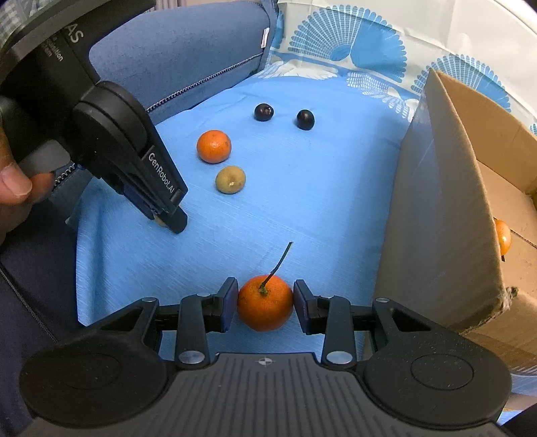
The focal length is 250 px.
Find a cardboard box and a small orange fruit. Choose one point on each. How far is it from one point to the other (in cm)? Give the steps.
Cardboard box: at (467, 167), depth ≈ 9.9 cm
Small orange fruit: at (213, 146), depth ≈ 25.4 cm
Offset across the image ≈ 17.1 cm
Depth offset = 25.4 - 9.9 = 15.5 cm
Straight-line distance = √(offset across the image² + depth offset²) = √(17.1² + 15.5²) = 23.1 cm
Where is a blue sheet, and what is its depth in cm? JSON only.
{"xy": [318, 188], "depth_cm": 25.9}
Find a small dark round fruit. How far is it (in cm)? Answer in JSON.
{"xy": [263, 111], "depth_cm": 32.2}
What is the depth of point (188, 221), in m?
0.221
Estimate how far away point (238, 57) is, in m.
0.411
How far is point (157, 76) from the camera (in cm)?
27.3
